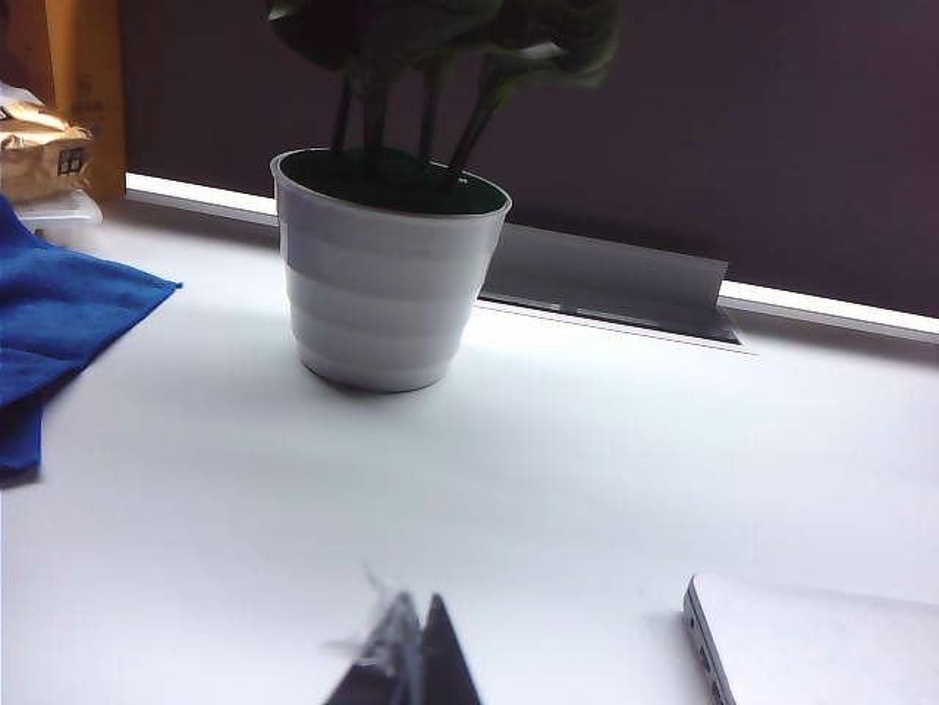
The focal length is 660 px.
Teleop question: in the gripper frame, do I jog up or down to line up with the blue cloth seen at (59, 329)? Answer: down
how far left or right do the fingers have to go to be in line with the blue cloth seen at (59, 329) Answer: left by 27.1 cm
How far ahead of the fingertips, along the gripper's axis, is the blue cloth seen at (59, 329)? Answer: ~32.4 cm
